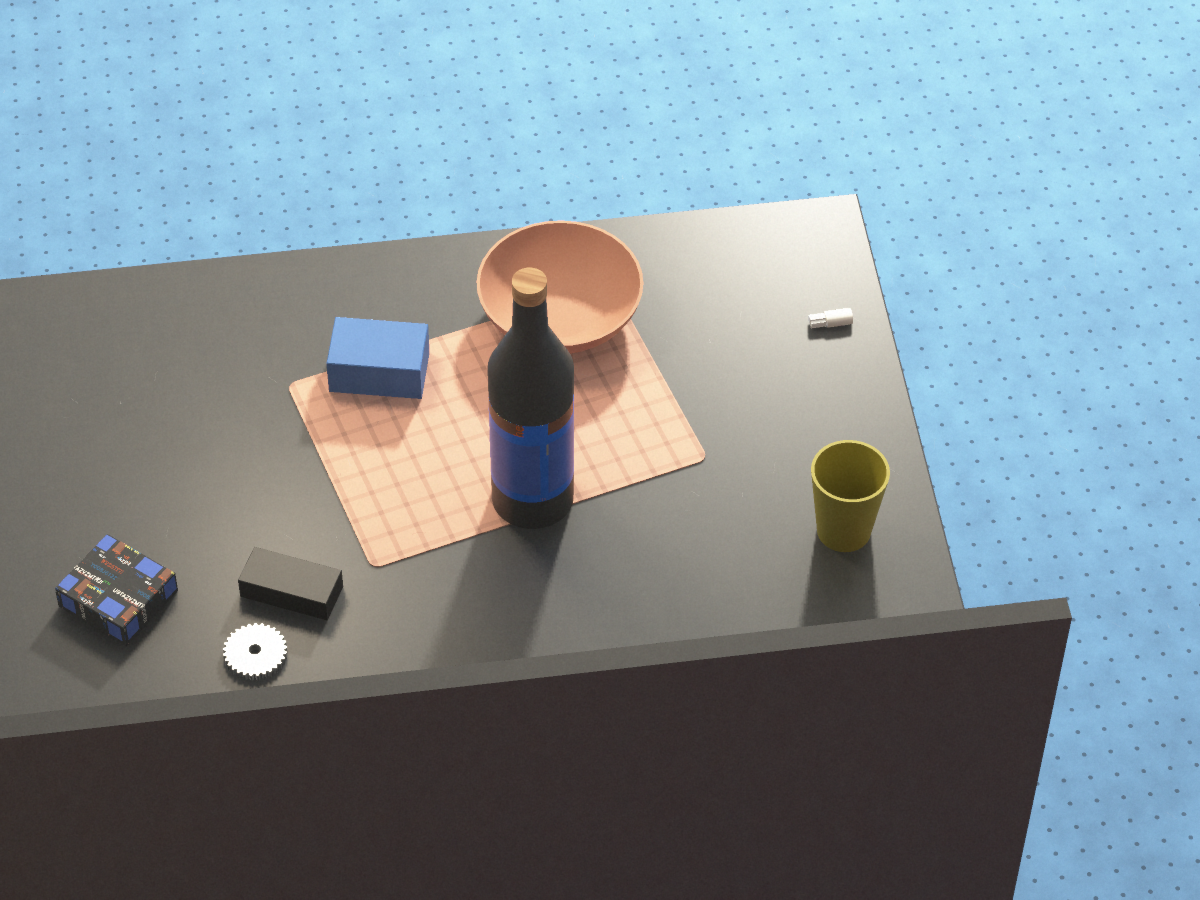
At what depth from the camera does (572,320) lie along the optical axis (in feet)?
10.192

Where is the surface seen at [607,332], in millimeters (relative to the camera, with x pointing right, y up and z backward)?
(7, 111, -3039)

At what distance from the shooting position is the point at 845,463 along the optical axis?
2928 mm

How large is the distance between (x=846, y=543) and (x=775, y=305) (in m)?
0.305

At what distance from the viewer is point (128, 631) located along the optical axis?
9.391 ft

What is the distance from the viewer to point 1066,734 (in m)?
3.548

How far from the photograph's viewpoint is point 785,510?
2.973m

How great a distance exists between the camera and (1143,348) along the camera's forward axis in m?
3.894

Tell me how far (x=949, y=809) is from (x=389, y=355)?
69.4cm

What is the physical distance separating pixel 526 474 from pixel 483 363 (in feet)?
0.715

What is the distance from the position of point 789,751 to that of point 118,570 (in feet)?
2.145

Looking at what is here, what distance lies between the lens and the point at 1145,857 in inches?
135.87

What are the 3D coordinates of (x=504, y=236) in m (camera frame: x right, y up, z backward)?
(-0.094, 0.211, -3.181)

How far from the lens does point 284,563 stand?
2.899 meters

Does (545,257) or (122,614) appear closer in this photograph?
(122,614)

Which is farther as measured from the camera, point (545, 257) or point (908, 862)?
point (545, 257)
